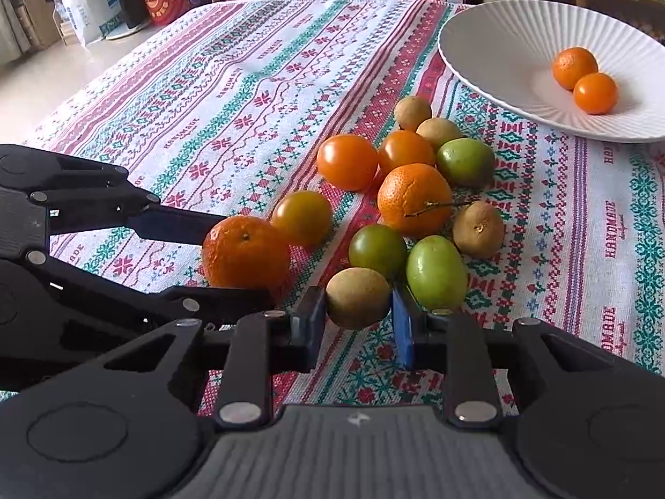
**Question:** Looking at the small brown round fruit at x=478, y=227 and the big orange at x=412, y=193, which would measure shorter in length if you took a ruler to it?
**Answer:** The small brown round fruit.

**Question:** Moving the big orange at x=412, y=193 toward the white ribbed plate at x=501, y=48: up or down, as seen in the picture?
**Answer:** Up.

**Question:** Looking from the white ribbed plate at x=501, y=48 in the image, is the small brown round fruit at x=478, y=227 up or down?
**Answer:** Down.

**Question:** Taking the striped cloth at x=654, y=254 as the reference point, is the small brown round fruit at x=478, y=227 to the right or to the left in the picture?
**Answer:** Left.

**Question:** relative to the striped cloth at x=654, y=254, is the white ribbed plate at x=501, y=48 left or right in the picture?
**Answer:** Left.

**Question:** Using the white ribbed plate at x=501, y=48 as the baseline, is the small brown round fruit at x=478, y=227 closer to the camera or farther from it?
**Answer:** Closer.

